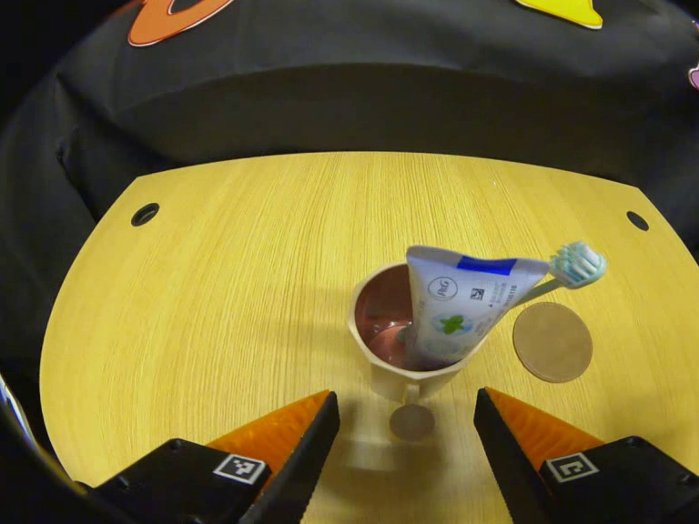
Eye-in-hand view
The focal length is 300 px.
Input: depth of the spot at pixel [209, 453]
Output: Somewhere near 7.3 cm.
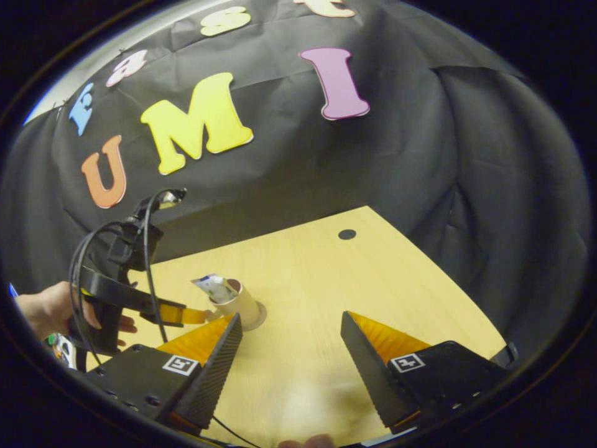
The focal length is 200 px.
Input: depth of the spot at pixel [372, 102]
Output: Somewhere near 54.8 cm.
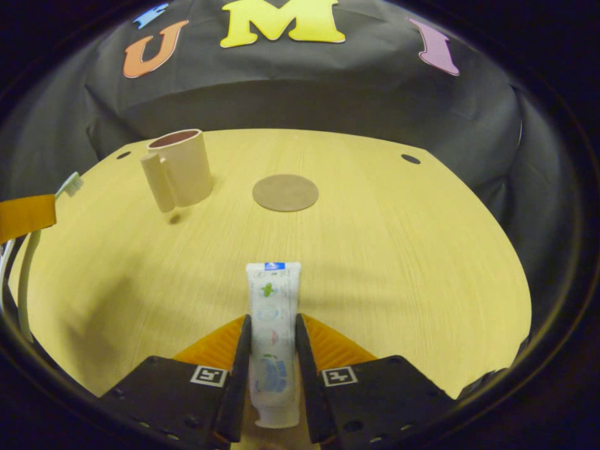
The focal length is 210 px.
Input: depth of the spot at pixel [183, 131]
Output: Somewhere near 25.4 cm.
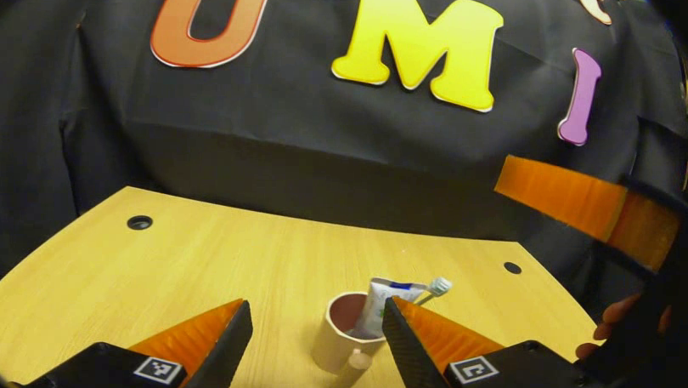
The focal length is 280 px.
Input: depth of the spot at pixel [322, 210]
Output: Somewhere near 54.4 cm.
